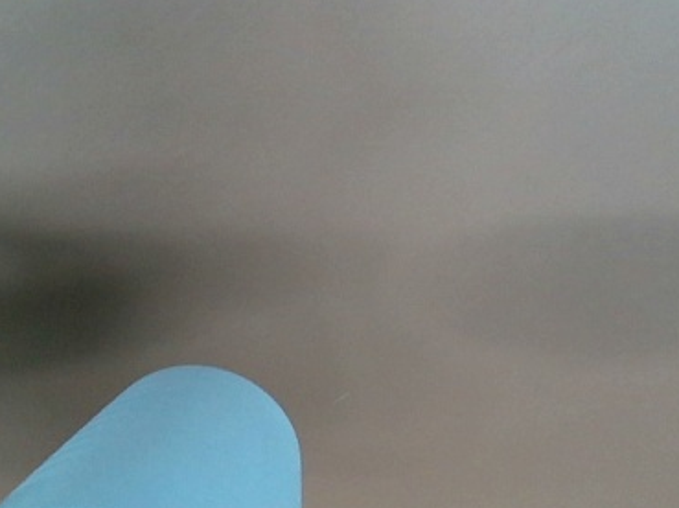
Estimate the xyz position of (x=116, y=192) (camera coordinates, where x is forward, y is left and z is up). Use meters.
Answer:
(0.343, 0.106, 0.029)

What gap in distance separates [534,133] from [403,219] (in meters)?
0.07

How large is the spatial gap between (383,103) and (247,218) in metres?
0.08

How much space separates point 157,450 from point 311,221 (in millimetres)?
209

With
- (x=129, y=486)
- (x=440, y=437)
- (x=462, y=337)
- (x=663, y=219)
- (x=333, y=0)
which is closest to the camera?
(x=129, y=486)

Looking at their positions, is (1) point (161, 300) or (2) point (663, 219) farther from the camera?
(1) point (161, 300)

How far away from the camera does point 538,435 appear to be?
1.267ft

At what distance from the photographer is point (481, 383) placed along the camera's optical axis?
0.37 metres

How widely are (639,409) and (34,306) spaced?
0.33m

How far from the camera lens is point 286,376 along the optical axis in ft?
1.24

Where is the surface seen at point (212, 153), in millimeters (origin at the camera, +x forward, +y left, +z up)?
(332, 58, 45)

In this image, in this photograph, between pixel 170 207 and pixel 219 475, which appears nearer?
pixel 219 475

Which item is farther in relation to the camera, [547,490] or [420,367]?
[547,490]

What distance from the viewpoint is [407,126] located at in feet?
1.05

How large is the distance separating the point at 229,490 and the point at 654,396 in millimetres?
301

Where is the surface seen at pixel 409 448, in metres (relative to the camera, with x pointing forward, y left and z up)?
(0.394, -0.039, -0.110)

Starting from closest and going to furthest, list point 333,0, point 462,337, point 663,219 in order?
point 333,0
point 663,219
point 462,337

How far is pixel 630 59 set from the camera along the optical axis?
30.4 centimetres

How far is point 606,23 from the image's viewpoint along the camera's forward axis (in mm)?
299

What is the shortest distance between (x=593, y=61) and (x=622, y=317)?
0.13 metres

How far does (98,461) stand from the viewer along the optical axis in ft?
0.45

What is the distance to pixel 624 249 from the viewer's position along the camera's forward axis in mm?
338

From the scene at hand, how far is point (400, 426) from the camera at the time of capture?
1.274 ft
